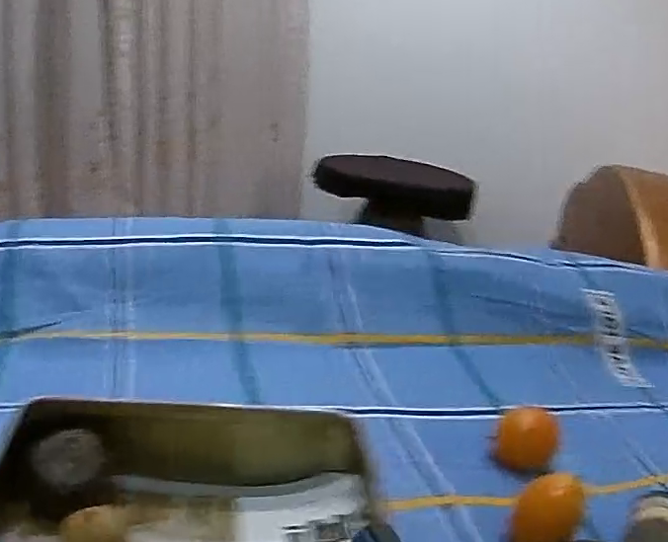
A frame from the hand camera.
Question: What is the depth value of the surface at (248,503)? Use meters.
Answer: 0.255 m.

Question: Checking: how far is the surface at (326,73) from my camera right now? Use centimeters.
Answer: 267.4 cm.

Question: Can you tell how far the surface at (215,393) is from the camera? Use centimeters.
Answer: 34.1 cm.

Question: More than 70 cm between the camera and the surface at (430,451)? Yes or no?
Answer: No.

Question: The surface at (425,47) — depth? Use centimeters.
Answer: 255.1 cm.

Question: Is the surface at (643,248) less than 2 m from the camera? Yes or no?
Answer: Yes.

